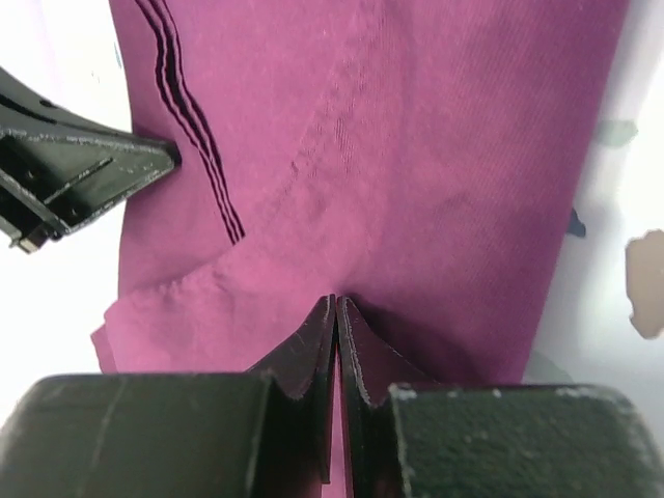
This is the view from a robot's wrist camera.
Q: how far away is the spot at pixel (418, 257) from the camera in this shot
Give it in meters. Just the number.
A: 0.108
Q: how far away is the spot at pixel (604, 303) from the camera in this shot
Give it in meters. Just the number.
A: 0.083
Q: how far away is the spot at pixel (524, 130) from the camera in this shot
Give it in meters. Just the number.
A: 0.082
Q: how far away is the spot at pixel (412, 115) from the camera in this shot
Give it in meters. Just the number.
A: 0.102
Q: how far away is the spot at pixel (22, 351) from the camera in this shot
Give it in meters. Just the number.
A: 0.667
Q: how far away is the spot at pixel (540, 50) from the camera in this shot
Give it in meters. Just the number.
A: 0.075
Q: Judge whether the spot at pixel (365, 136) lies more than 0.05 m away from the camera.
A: Yep
